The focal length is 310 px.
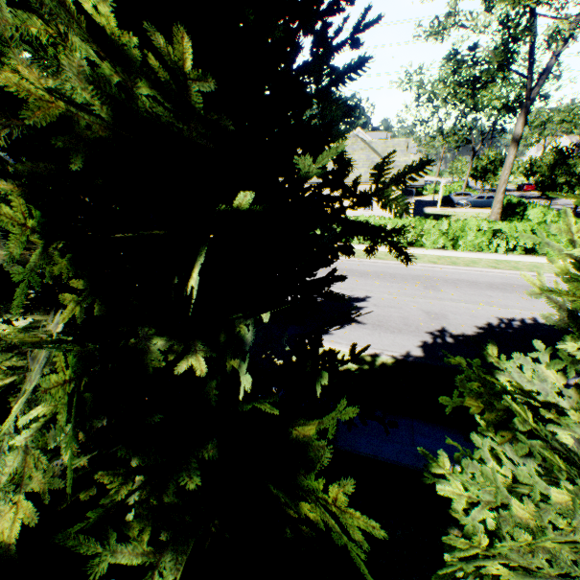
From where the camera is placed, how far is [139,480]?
7.20ft

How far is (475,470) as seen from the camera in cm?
297

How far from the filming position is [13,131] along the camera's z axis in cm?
147

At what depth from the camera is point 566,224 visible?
8.68 feet

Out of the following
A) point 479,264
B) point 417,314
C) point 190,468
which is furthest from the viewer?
point 479,264

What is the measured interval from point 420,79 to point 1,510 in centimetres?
6164

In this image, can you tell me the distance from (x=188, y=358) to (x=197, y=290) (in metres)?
0.79

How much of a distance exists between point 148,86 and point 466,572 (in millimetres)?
3771

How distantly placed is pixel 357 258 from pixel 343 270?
204 cm

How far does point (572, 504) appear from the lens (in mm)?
1912

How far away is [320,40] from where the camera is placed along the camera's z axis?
2.20 meters

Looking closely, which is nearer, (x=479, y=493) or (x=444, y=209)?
(x=479, y=493)

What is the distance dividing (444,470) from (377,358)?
16.0 feet

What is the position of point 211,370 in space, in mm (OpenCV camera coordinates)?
(-550, 564, 2184)

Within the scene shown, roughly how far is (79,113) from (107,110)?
12 centimetres

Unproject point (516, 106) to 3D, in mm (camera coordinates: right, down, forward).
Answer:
(28036, -22689, 36998)

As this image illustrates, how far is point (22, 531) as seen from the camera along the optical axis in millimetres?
2244

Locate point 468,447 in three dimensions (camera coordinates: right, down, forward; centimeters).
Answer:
(312, 273, 534)

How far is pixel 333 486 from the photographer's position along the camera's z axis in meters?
1.65

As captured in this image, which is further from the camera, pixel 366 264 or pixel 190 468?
pixel 366 264

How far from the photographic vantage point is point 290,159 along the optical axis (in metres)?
1.91

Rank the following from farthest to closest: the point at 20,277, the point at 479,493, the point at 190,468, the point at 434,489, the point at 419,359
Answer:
the point at 419,359, the point at 434,489, the point at 479,493, the point at 190,468, the point at 20,277

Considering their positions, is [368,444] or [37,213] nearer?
[37,213]
